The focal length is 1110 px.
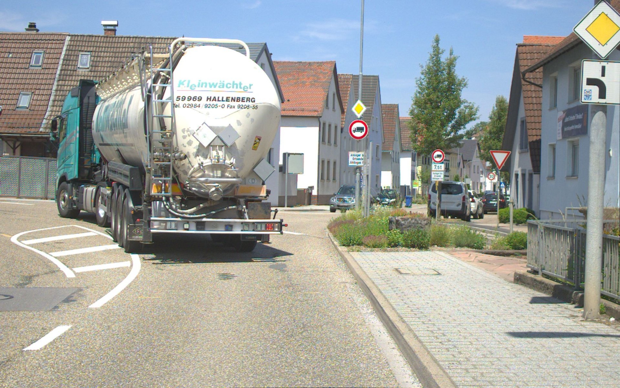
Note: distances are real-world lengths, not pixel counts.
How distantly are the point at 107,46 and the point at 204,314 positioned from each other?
4656 centimetres

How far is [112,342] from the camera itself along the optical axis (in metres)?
10.3

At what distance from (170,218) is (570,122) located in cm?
2410

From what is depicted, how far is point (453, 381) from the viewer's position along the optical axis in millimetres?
7683

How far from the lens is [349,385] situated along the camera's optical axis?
8240 mm

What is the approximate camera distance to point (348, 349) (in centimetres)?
994

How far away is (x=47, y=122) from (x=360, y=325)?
44737 millimetres

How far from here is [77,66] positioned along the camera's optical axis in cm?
5626

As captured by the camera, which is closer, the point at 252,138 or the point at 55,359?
the point at 55,359

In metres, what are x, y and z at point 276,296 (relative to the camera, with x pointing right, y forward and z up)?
(-0.39, 14.10, -1.35)

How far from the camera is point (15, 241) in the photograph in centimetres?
2342

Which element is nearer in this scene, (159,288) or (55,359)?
(55,359)

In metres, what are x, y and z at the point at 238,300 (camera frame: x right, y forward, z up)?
(-0.86, 13.72, -1.35)

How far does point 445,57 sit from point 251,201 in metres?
33.2

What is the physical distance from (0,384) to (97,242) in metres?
15.5

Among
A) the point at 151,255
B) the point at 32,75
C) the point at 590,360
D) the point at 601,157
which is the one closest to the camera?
the point at 590,360

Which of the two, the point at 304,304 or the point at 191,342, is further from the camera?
the point at 304,304

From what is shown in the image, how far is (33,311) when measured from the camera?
41.2 feet

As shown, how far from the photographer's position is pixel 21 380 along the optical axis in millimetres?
8327

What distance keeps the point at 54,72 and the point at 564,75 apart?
26.8 m

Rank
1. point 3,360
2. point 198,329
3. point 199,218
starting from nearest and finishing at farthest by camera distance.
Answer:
point 3,360 < point 198,329 < point 199,218

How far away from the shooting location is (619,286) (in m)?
11.0

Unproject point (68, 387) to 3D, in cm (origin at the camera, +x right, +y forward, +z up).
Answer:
(-173, 799, -141)
